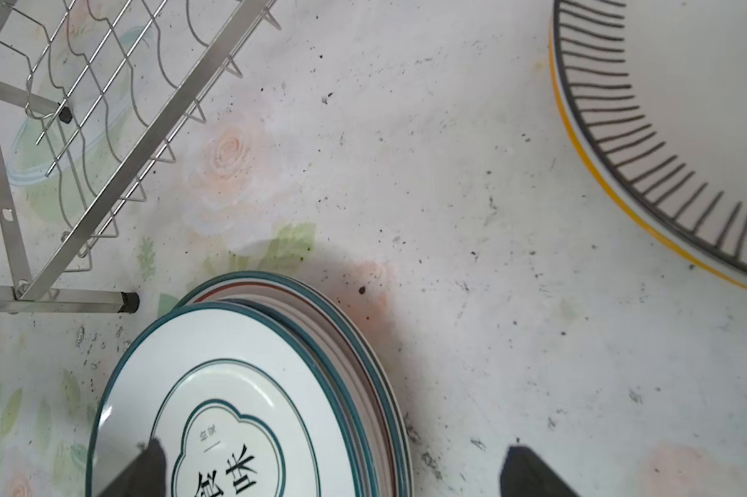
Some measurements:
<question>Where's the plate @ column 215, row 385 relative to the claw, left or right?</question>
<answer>left</answer>
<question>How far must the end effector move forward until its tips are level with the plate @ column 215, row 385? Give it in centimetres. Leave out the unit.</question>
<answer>12.4</answer>
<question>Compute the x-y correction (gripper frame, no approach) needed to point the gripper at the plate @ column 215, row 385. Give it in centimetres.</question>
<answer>left: 6.8 / down: 10.1</answer>
